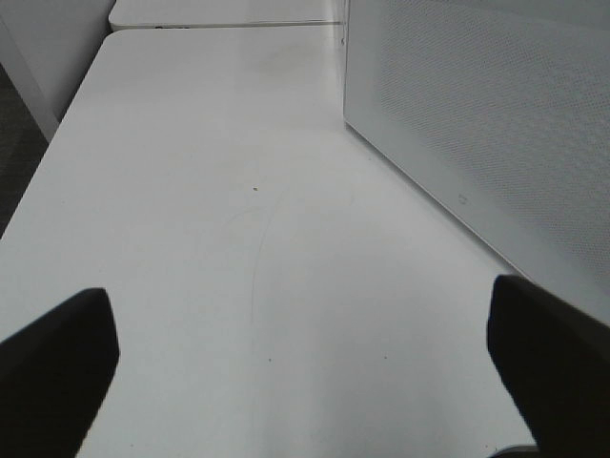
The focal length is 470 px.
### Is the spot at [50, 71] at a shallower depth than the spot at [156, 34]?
yes

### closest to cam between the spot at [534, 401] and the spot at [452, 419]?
the spot at [534, 401]

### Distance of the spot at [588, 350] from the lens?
approximately 85 mm

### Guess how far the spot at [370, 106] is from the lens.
approximately 493 mm

